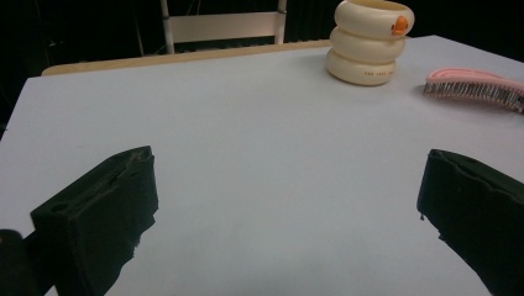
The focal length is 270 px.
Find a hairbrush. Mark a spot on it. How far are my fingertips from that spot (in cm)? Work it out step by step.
Where the fingertips would meet: pixel (284, 165), depth ~ 11.4 cm
Hairbrush: pixel (451, 83), depth ~ 35.8 cm
Ahead = object depth - fingertip depth = 35.8 - 11.4 = 24.4 cm
Right of the fingertips ~ 24.5 cm
Down from the fingertips ~ -9.5 cm
Distance = sqrt(ahead**2 + right**2 + down**2) = sqrt(24.4**2 + 24.5**2 + (-9.5)**2) = 35.9 cm
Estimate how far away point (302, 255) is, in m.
0.172
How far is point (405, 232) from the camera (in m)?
0.191
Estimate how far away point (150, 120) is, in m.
0.284
